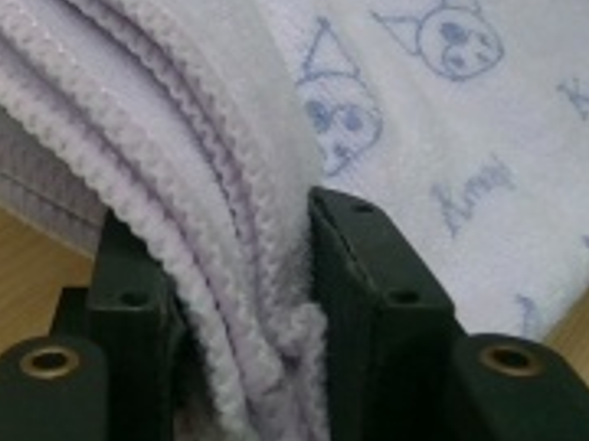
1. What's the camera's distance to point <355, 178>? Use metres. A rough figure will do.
0.14
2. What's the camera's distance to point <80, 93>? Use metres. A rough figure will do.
0.08
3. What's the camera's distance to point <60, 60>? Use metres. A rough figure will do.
0.08
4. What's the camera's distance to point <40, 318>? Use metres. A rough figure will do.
0.20
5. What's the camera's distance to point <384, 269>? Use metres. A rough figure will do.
0.08
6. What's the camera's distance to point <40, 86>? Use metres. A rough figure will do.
0.08
